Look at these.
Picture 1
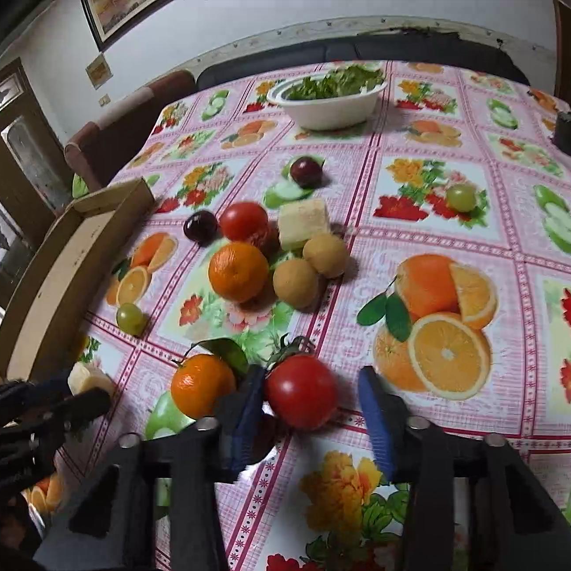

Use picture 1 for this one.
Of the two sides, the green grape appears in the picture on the left.
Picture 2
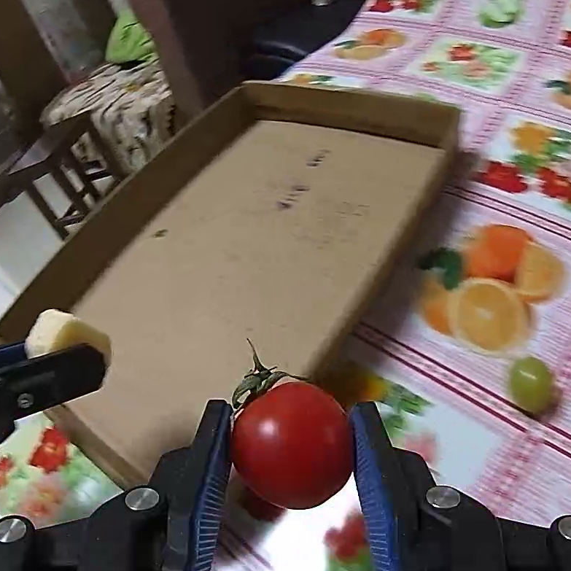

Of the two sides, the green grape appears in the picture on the right.
